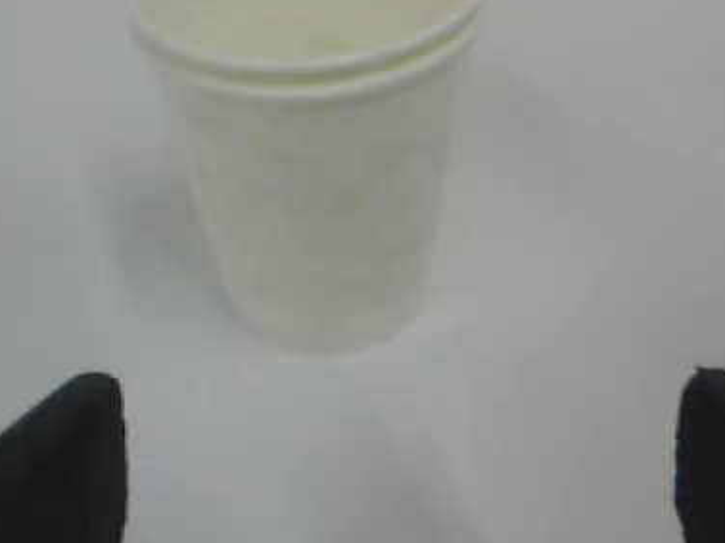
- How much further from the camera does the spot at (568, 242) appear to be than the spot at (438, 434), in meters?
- Depth difference is 0.043 m.
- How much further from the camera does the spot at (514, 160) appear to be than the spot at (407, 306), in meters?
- Depth difference is 0.055 m.
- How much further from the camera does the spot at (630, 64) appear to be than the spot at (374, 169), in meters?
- Depth difference is 0.139 m.
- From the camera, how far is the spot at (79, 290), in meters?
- Close to 0.248 m.
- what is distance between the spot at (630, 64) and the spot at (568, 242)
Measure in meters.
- About 0.095 m.
